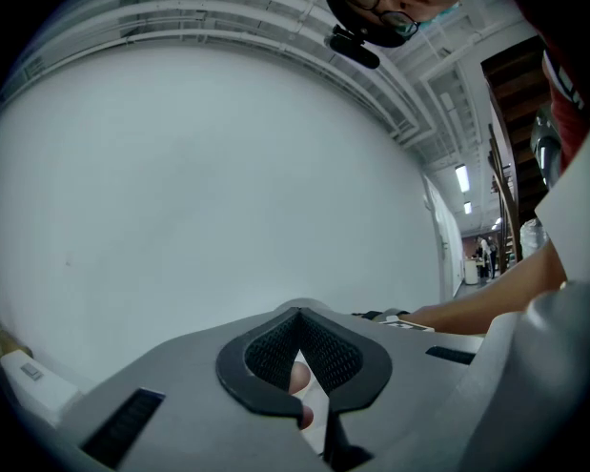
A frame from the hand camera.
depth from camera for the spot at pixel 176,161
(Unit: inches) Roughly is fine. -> 13
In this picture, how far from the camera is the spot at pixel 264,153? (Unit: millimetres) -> 479
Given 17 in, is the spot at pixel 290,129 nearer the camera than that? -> No
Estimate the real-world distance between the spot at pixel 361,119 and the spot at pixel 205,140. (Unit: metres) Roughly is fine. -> 1.28
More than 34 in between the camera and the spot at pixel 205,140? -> No
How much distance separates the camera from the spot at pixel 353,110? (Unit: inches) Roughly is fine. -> 39
